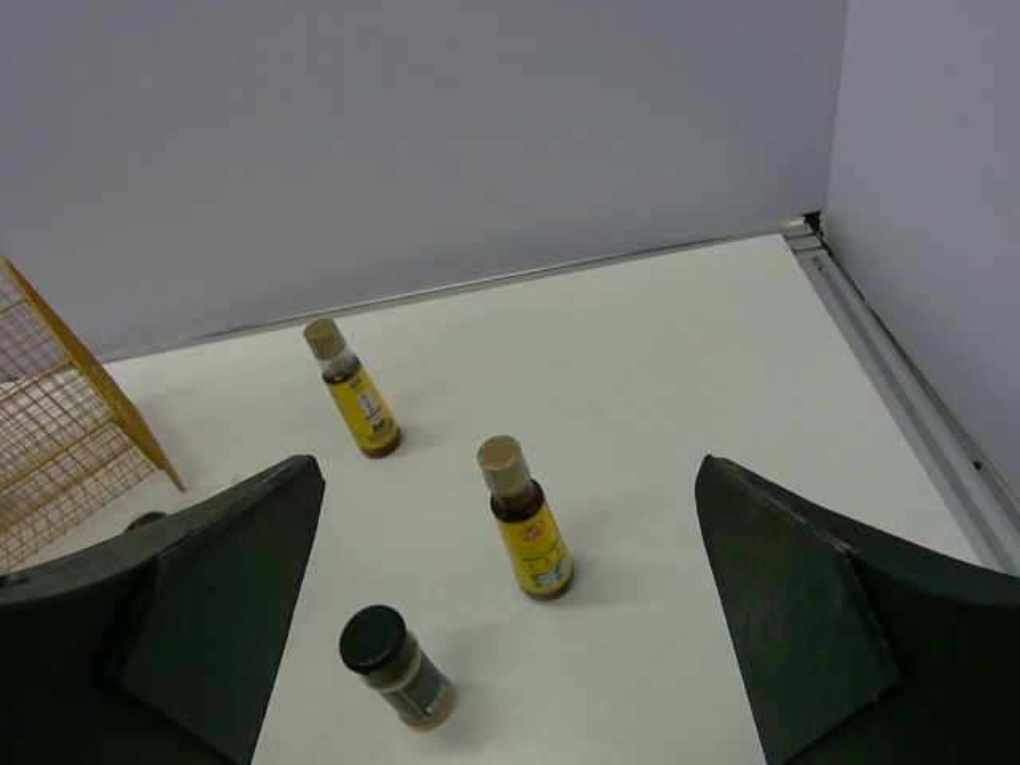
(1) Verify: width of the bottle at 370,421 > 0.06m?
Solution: No.
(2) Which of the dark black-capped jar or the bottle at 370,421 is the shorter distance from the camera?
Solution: The dark black-capped jar.
